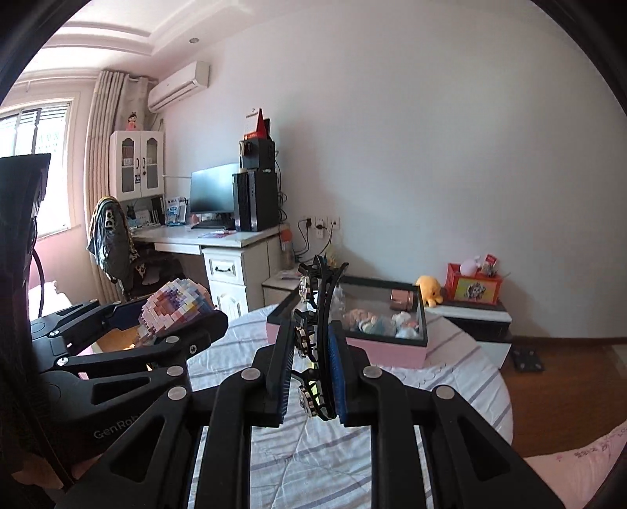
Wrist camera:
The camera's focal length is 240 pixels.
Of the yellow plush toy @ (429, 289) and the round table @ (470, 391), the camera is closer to the round table.
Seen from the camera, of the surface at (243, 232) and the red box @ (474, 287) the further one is the surface at (243, 232).
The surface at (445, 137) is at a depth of 44.0 inches.
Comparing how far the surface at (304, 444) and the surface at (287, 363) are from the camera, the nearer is the surface at (287, 363).
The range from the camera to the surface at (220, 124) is 64.5 inches.
